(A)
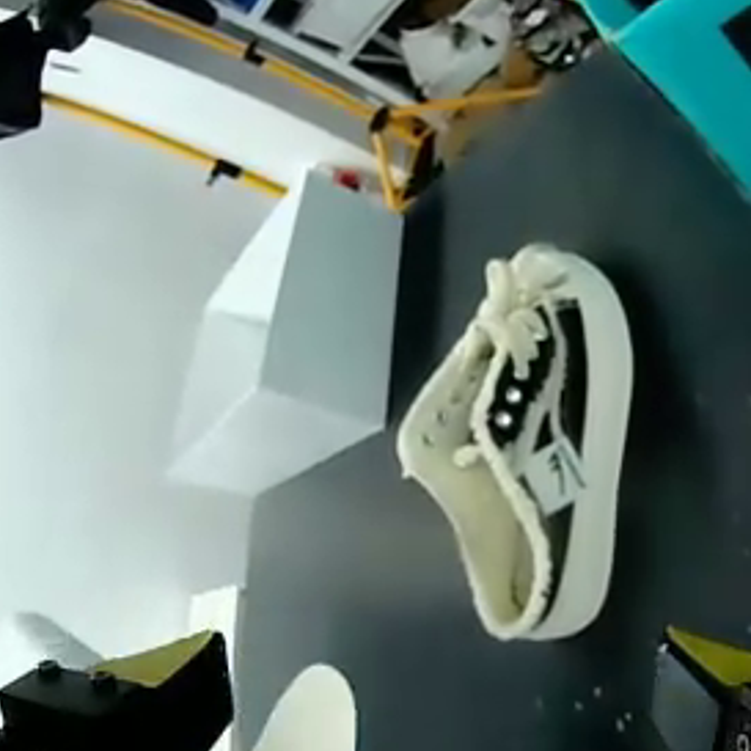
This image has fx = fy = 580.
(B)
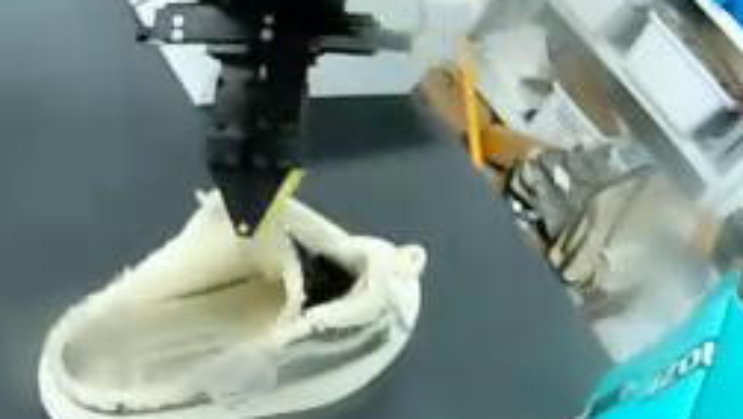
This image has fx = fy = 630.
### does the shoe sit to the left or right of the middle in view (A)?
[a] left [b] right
[b]

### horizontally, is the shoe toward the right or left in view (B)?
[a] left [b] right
[a]

